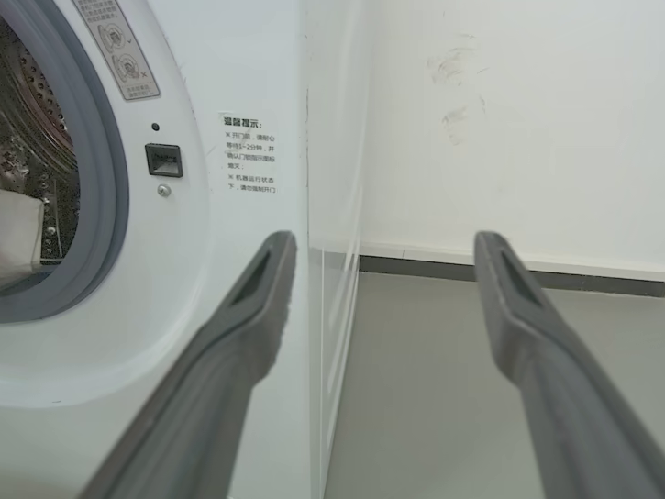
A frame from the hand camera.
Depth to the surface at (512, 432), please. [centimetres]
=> 68.1cm.
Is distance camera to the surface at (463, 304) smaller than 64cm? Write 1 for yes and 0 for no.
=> 0
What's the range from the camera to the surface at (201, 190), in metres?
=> 0.313m.
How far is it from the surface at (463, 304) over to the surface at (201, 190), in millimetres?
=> 741mm.
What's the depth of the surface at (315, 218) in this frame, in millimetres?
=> 319mm.
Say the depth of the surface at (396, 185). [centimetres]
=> 93.7cm.
